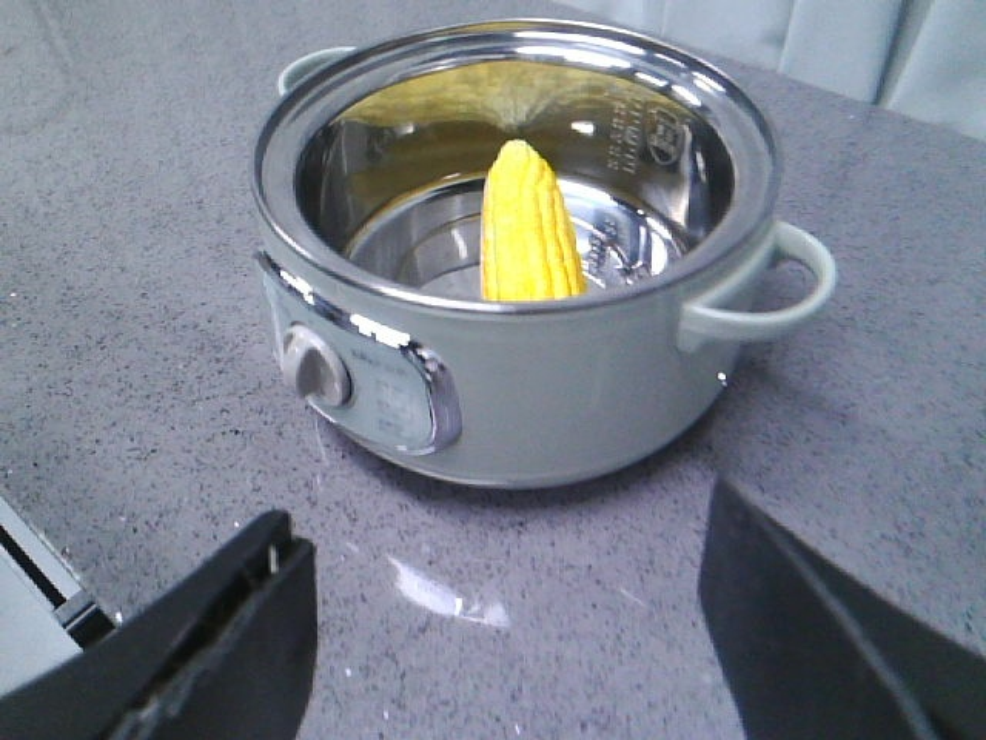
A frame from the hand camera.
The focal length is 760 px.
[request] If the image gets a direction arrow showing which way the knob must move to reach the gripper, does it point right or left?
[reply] right
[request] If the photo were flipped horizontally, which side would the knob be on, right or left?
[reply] right
